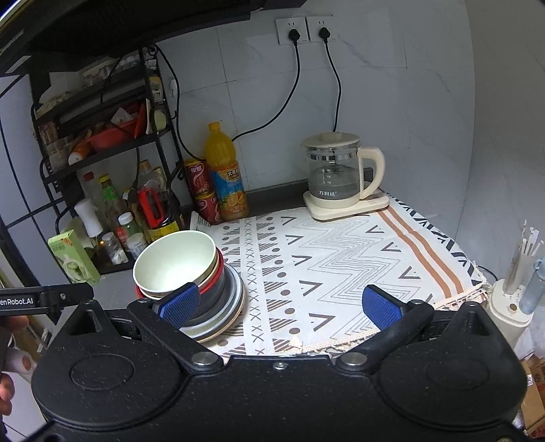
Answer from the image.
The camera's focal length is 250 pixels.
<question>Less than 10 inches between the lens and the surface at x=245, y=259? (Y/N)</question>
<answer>N</answer>
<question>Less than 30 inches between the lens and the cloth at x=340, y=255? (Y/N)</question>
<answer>Y</answer>
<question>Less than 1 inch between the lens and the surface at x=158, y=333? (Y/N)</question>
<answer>N</answer>
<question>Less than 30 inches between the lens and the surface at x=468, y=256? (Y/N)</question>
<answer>N</answer>
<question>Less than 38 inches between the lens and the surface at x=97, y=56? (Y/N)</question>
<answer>Y</answer>
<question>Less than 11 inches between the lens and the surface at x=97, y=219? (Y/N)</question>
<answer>N</answer>
